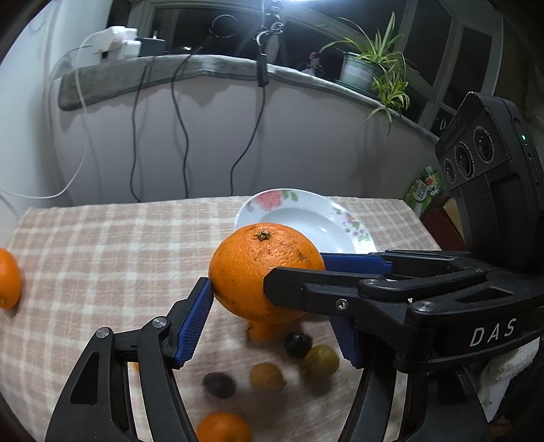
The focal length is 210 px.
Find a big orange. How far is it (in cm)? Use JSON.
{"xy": [242, 260], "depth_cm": 10.6}
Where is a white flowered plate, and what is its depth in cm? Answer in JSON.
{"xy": [322, 220], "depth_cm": 28.6}
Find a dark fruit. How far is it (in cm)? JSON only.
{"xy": [297, 344], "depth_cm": 15.5}
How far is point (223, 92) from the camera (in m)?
0.332
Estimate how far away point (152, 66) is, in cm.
24.0
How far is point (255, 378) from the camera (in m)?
0.126
